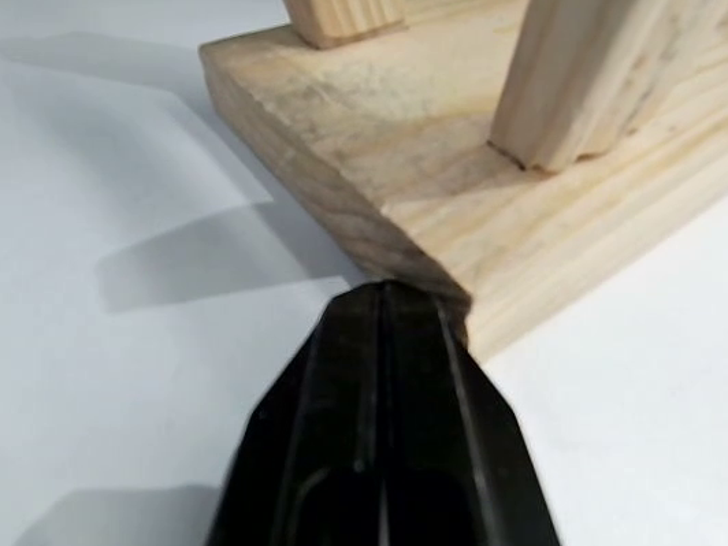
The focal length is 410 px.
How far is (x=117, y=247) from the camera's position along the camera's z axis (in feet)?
0.40

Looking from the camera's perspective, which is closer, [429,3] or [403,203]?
[403,203]

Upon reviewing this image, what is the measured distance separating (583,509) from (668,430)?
0.093ft

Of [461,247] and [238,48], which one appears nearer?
[461,247]

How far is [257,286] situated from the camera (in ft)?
0.37

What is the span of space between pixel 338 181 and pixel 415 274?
3.1 centimetres

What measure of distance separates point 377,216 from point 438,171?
0.02 m

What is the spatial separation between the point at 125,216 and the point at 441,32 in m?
0.13

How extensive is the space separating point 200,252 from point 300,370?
0.07m

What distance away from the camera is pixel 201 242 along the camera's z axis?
0.12m

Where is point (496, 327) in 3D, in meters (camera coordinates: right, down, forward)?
(0.028, 0.012, 0.088)

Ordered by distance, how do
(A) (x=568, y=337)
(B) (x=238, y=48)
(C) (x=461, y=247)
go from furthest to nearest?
1. (B) (x=238, y=48)
2. (A) (x=568, y=337)
3. (C) (x=461, y=247)

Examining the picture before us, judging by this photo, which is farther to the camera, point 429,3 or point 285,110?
point 429,3

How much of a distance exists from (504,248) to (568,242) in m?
0.01

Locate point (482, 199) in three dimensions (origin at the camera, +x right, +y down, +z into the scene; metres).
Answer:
(0.025, -0.016, 0.089)

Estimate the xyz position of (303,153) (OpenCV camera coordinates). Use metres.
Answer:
(-0.016, -0.032, 0.113)

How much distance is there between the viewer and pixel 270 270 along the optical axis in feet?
0.38

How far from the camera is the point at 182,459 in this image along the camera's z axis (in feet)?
0.28

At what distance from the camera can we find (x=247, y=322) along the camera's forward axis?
0.11m

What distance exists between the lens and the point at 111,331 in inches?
4.10

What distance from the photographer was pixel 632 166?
96mm

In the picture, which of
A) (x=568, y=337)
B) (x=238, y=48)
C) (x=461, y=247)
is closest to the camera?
(x=461, y=247)

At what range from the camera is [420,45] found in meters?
0.15
